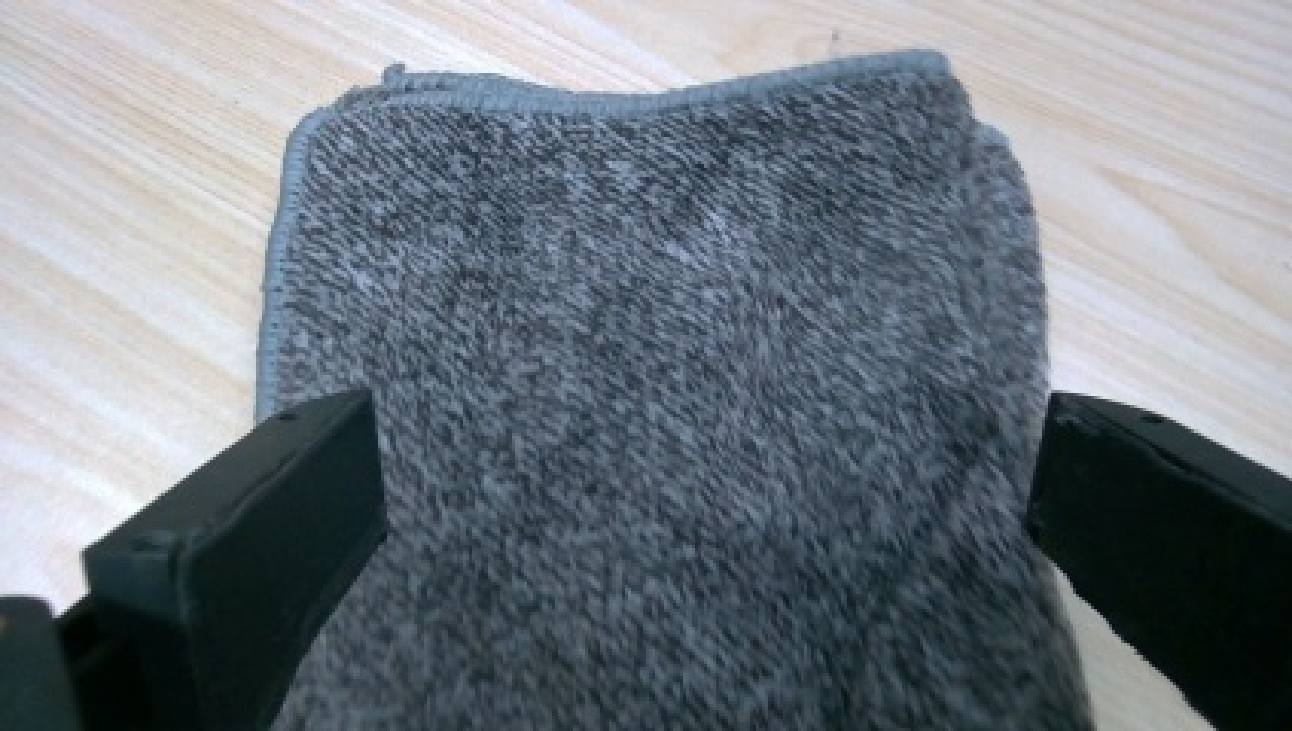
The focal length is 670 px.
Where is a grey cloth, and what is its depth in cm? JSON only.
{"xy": [671, 412], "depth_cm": 12.2}
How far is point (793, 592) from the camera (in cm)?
10.7
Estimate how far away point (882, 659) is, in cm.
10.2
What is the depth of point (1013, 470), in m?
0.114
